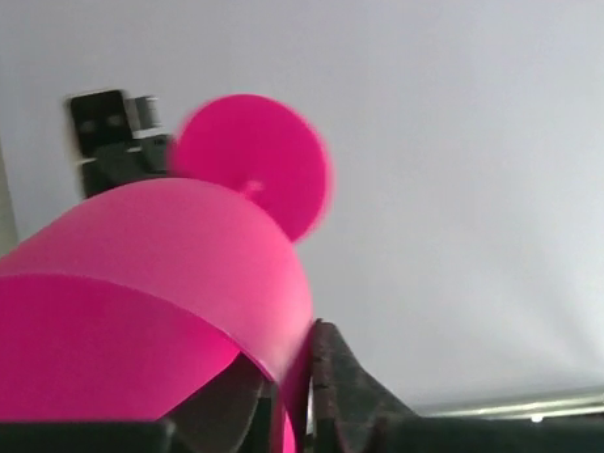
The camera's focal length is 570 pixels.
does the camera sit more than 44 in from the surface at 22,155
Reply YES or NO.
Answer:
NO.
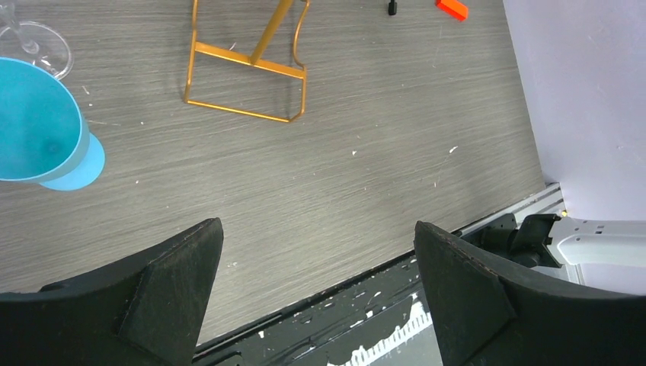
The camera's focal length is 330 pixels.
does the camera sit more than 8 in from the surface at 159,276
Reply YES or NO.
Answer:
NO.
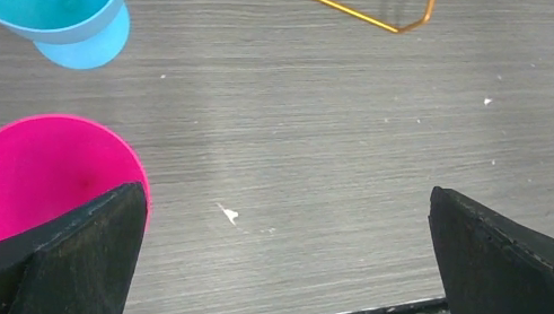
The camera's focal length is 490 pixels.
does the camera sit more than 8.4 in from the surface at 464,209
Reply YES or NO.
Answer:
NO.
